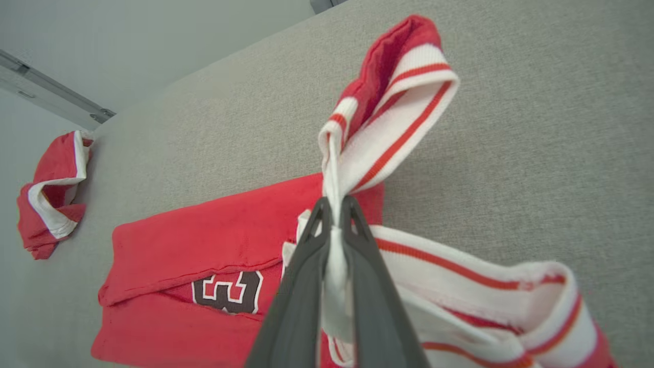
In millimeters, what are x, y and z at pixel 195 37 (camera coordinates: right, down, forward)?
(-386, -432, 732)

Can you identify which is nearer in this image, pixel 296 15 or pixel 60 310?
pixel 60 310

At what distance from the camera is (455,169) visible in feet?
0.602

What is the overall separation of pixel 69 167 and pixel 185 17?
1.632 ft

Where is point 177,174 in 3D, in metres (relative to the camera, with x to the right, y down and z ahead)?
(-0.192, -0.012, 0.322)

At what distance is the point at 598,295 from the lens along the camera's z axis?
0.132 metres

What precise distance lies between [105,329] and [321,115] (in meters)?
0.334

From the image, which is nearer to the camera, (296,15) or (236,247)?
(236,247)

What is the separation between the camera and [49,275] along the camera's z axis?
1.307ft

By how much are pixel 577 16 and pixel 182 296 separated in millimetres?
426

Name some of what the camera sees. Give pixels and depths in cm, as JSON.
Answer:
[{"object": "red jersey", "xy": [205, 246], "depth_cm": 24.8}]

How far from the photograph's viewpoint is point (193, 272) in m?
0.242

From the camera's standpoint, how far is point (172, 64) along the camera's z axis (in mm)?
818

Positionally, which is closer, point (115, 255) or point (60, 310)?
point (115, 255)

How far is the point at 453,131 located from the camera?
7.68 inches

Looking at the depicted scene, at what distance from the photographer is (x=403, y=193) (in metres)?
0.193

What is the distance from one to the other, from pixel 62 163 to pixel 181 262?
0.401 m

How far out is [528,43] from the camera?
0.650 feet
